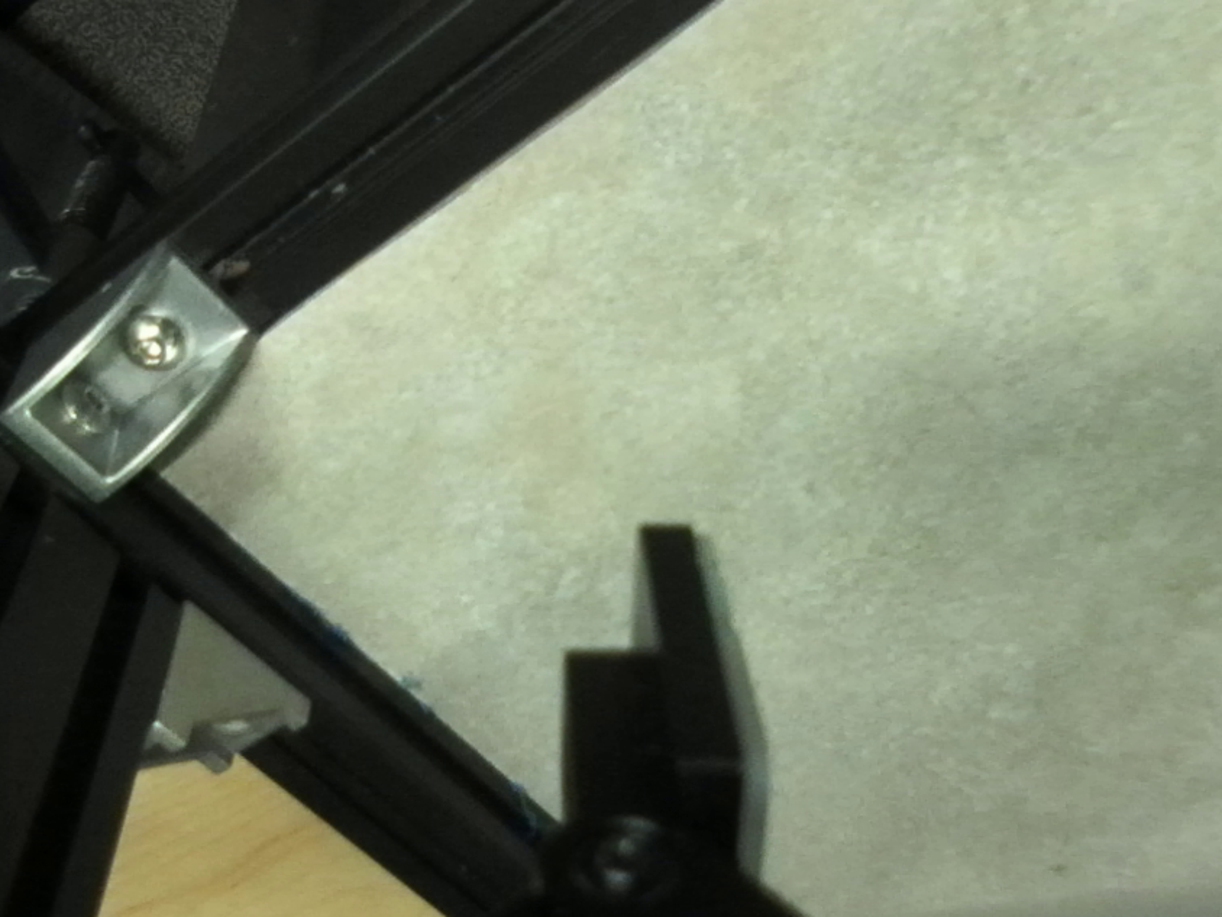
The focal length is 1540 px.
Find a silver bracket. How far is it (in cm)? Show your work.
Pixel: (129, 364)
Edges: (39, 456), (212, 289)
Span in pixels = √((212 - 39)² + (456 - 289)²) = 240 px
Physical span ≈ 3.5 cm
Depth = focal length × physical span / span in pixels = 1540 × 3.5 / 240 = 22.5 cm
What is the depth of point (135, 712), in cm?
21.4
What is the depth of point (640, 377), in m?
0.237
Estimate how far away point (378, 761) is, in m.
0.263
